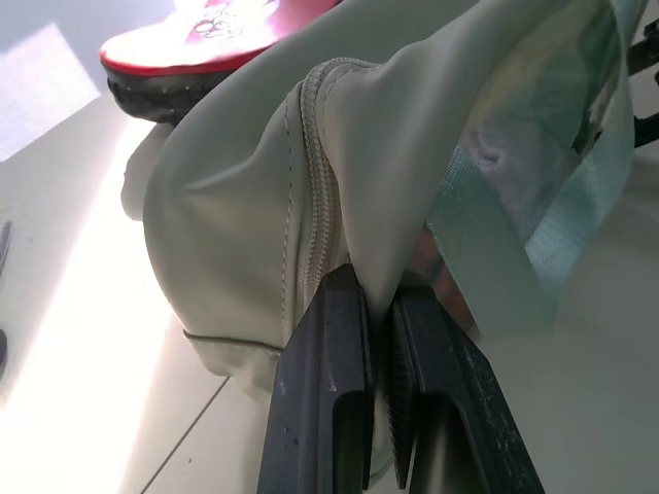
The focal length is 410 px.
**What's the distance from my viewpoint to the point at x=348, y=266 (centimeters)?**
9.0

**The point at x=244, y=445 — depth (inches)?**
7.7

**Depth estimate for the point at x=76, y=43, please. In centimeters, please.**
58.9

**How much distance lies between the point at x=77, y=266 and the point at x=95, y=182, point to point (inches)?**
3.9

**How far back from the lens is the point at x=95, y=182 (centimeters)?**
35.2

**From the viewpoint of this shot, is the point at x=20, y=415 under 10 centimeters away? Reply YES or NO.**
NO

